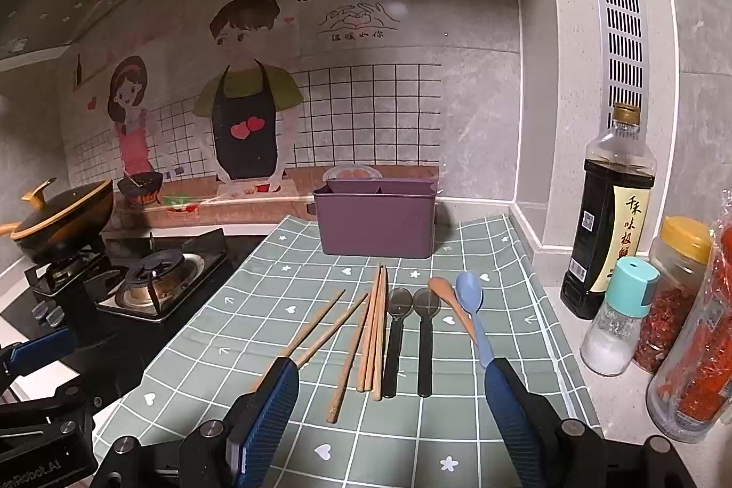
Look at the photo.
Find the true width of the purple utensil box at (x=385, y=218).
Answer: 18.1 centimeters.
Of the purple utensil box at (x=385, y=218) and the dark metal spoon at (x=400, y=302), which lies nearer to the camera?
Answer: The dark metal spoon.
